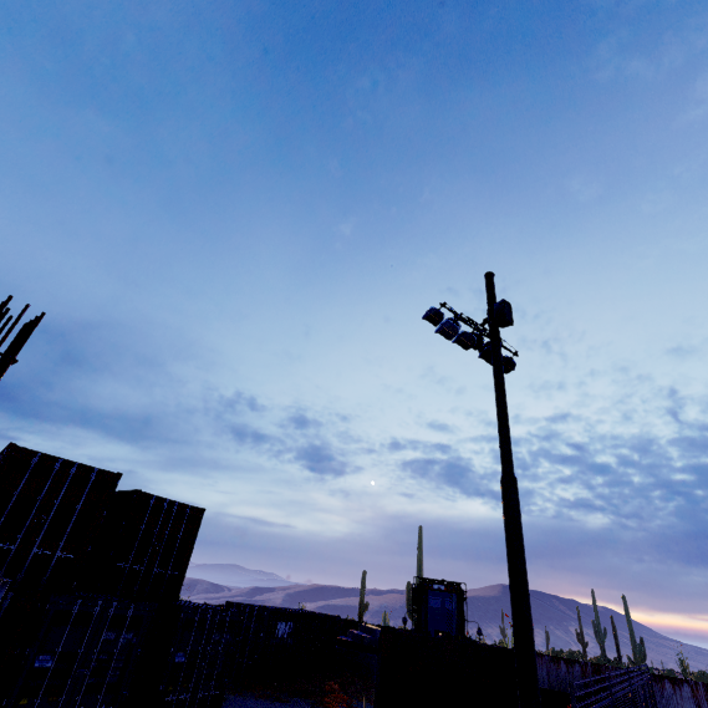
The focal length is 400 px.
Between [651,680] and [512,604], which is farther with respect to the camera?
[651,680]

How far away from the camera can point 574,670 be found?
19.5 m

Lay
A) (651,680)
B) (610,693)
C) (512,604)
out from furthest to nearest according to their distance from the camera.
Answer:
(651,680) → (610,693) → (512,604)

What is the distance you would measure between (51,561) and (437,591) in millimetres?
13607

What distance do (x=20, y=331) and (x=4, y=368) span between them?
0.88m

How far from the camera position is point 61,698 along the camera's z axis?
26.8ft

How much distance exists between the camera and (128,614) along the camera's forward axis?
942 cm

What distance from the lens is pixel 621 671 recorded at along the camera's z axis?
10619 mm

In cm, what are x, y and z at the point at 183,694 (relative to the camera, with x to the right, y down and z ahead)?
(-435, 864, 1051)

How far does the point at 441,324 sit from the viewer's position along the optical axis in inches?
395

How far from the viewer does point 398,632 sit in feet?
34.7

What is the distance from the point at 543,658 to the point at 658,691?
4505 millimetres

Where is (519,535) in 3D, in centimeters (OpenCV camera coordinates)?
(314, 340, 776)

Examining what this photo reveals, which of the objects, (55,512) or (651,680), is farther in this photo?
(651,680)

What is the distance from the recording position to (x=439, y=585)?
15141 millimetres

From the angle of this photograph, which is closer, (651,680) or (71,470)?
(71,470)

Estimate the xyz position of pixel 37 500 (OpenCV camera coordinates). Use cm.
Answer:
(-694, 318, 880)

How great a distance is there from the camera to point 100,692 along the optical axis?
8721 millimetres

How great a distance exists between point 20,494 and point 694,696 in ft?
82.8

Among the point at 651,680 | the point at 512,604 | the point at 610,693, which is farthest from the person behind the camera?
the point at 651,680

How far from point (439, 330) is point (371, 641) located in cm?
1909

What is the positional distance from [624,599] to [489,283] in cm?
4475

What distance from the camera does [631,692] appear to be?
11.2 metres
